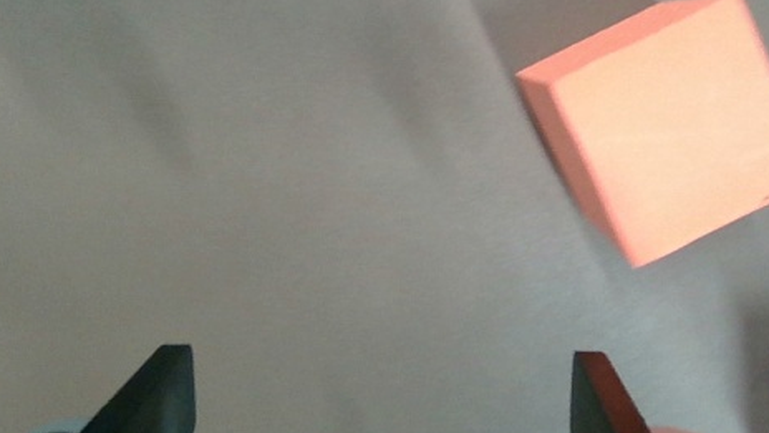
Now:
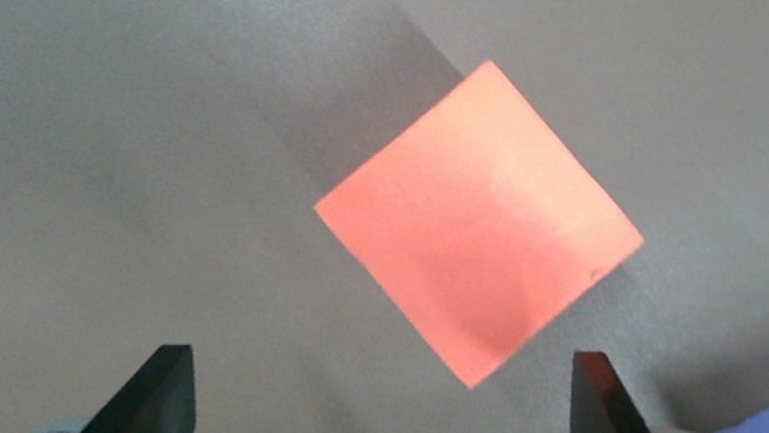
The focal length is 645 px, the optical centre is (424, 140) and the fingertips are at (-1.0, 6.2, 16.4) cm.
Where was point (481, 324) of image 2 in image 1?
[659, 217]
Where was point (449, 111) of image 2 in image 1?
[688, 26]
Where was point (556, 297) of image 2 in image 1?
[727, 211]
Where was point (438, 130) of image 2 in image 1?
[674, 40]
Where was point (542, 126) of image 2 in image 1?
[764, 60]
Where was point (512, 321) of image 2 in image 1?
[685, 222]
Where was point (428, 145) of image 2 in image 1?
[661, 51]
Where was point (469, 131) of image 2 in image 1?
[701, 48]
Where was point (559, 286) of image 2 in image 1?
[733, 201]
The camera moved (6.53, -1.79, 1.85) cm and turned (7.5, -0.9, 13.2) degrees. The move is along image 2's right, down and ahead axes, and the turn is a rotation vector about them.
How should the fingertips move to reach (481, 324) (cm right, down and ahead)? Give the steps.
In image 1: (659, 217)
Lens distortion: small
With the camera's turn undone = (659, 217) rotated by (-7.5, 0.9, -13.2) degrees = (697, 245)
Disparity in x = 697 - 481 = 216 px
Pixels from centre = 697 - 424 = 273 px
Depth = (focal length * move right - pixels from centre * move ahead) / disparity = (645 * 6.53 - 273 * 1.85) / 216 = (4211.85 - 505.05) / 216 = 3706.8 / 216 = 17.2 cm
Right of the camera = (x - centre x) * depth / focal length = (481 - 424) * 17.2 / 645 = 1.5 cm
Down from the camera = (y - centre y) * depth / focal length = (324 - 140) * 17.2 / 645 = 4.9 cm
Offset = (right, down, depth) - fingertips = (1.5, 4.9, 17.2) - (-1.0, 6.2, 16.4) = (2.5, -1.3, 0.8) cm
Between the fingers? maybe
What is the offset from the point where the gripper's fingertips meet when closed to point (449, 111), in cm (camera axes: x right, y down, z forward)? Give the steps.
In image 1: (688, 26)
Lens distortion: small
With the camera's turn undone = (688, 26) rotated by (-7.5, 0.9, -13.2) degrees = (671, 53)
Disparity in x = 671 - 449 = 222 px
Pixels from centre = 671 - 424 = 247 px
Depth = (focal length * move right - pixels from centre * move ahead) / disparity = (645 * 6.53 - 247 * 1.85) / 222 = (4211.85 - 456.95) / 222 = 3754.9 / 222 = 16.9 cm
Right of the camera = (x - centre x) * depth / focal length = (449 - 424) * 16.9 / 645 = 0.7 cm
Down from the camera = (y - centre y) * depth / focal length = (111 - 140) * 16.9 / 645 = -0.8 cm
Offset = (right, down, depth) - fingertips = (0.7, -0.8, 16.9) - (-1.0, 6.2, 16.4) = (1.7, -7.0, 0.5) cm
Between the fingers? no
